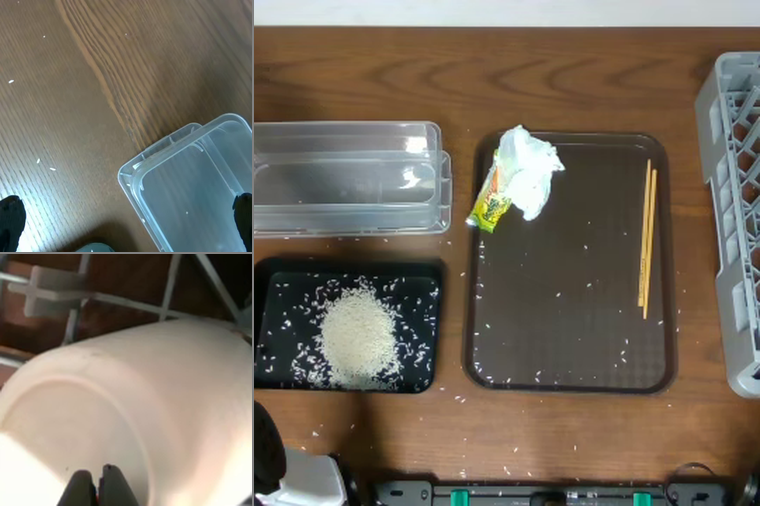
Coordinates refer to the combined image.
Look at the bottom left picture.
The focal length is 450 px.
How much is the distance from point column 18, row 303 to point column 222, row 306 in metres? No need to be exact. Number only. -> 0.09
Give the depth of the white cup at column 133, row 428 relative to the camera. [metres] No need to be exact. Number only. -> 0.10
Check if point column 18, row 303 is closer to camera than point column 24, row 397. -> No
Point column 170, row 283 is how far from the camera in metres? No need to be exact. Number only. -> 0.19
